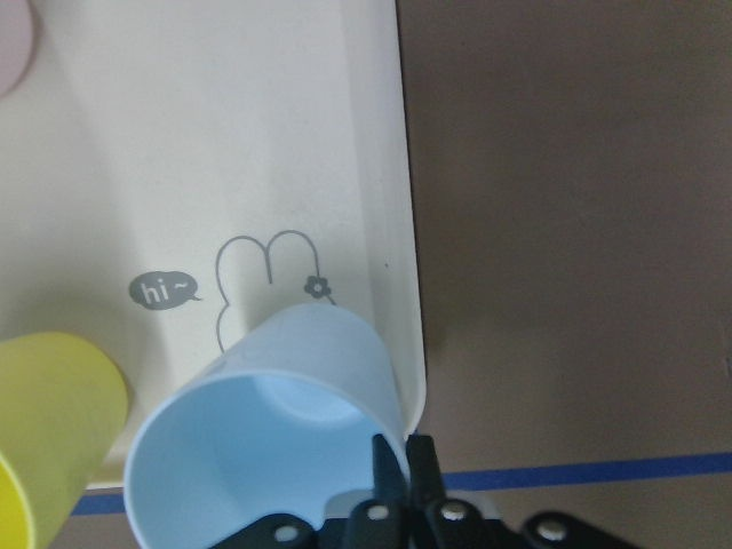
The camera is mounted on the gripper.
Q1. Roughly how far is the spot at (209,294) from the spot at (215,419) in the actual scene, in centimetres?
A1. 6

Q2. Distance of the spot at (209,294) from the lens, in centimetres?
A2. 22

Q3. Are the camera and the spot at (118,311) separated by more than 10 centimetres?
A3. Yes.

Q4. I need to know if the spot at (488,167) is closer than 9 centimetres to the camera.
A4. No.

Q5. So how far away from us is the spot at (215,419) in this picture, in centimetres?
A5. 18

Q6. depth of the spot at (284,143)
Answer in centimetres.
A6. 20

